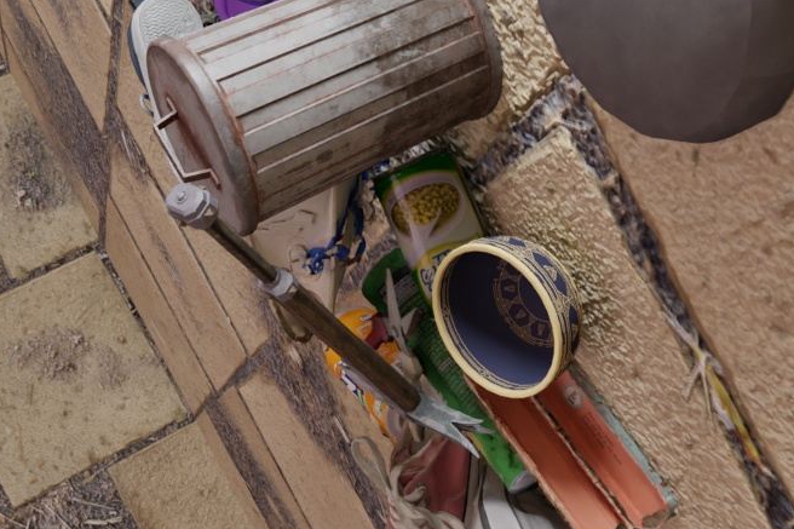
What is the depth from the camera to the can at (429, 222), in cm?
83.5
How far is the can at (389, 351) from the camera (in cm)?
109.3
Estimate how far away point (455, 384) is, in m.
0.866
